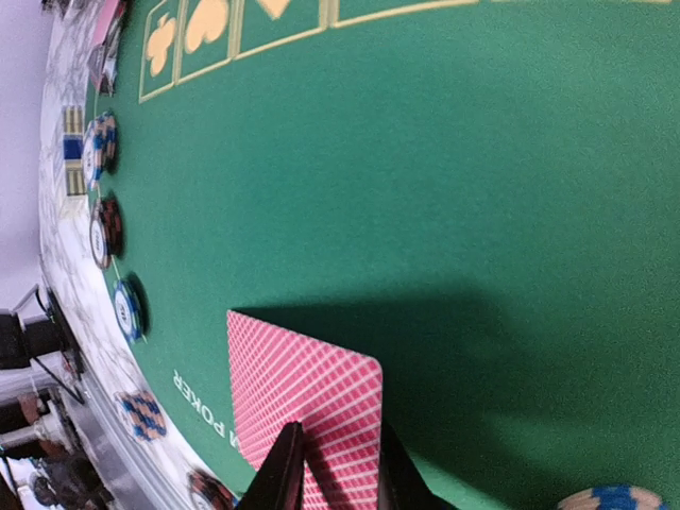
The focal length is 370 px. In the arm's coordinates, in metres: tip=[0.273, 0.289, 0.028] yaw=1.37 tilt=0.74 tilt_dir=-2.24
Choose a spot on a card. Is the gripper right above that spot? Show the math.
Card: at (291, 376)
Spot straight below the gripper: (335, 437)
Offset right in the picture ≈ -0.015 m
Offset up in the picture ≈ 0.015 m
Picture right, in the arm's axes = (cos(yaw), sin(yaw)) = (cos(1.37), sin(1.37)) = (0.199, 0.980)
Picture up, in the arm's axes = (-sin(yaw), cos(yaw)) = (-0.980, 0.199)
Move = offset right * picture right + offset up * picture up = -0.015 * (0.199, 0.980) + 0.015 * (-0.980, 0.199) = (-0.018, -0.012) m
New position = tip + move = (0.273, 0.289) + (-0.018, -0.012) = (0.255, 0.277) m
Distance to move = sqrt((-0.018)^2 + (-0.012)^2) = 0.022 m
Lined up (within 0.02 m)? 0.022 >= 0.02, so no
